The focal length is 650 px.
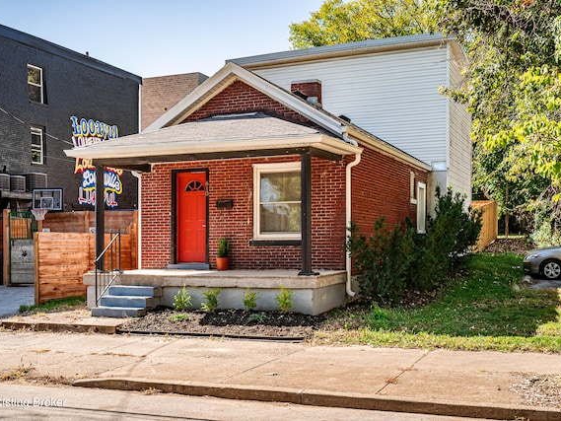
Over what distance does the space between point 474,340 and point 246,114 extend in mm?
7859

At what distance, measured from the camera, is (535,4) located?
1355cm

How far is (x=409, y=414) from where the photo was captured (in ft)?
22.1

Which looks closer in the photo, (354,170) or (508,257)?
(354,170)

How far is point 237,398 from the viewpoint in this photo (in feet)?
24.5

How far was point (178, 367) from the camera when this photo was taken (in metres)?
8.79

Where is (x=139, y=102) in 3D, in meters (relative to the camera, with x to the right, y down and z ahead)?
(-6.91, -5.31, 31.85)

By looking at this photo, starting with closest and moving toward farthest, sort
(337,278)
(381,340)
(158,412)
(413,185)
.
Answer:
(158,412) → (381,340) → (337,278) → (413,185)

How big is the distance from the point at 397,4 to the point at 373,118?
19388 millimetres

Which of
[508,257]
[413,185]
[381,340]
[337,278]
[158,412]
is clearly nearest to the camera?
[158,412]

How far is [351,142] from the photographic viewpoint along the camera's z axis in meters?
13.8

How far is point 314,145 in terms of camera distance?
41.6 ft

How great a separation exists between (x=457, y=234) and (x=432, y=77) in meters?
5.70

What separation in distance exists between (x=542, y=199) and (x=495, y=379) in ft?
69.3

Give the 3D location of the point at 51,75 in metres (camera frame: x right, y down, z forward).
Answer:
(-9.23, -5.45, 26.20)

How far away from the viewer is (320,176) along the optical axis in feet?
47.0

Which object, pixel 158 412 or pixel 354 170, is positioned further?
pixel 354 170

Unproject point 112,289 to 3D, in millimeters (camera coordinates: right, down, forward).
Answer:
(-3540, 1665, 13721)

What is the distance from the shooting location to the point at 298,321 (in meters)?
11.8

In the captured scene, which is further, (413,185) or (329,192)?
(413,185)

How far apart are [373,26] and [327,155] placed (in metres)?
28.0

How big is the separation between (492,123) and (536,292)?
434cm

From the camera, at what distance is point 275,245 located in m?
14.7
